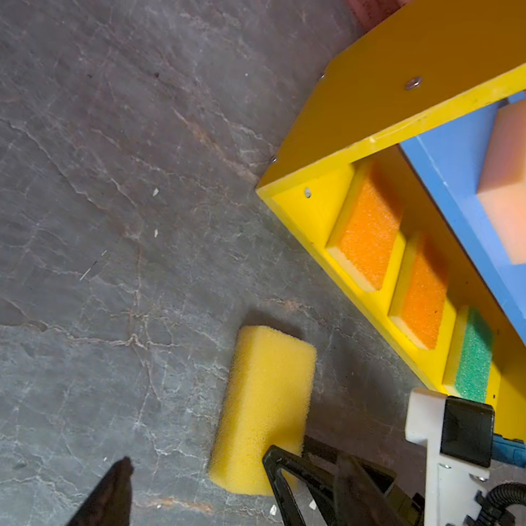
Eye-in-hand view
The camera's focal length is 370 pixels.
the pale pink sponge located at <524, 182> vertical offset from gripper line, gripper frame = 2.9 cm up.
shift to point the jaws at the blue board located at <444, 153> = 14.1 cm to the right / 4.4 cm up.
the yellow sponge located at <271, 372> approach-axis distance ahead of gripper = 16.0 cm.
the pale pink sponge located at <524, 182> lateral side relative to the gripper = Right.
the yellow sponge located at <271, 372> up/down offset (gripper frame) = 10.7 cm down.
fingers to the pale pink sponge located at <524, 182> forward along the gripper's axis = 17.2 cm.
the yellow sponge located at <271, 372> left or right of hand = Right.
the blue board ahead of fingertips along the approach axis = 18.2 cm.
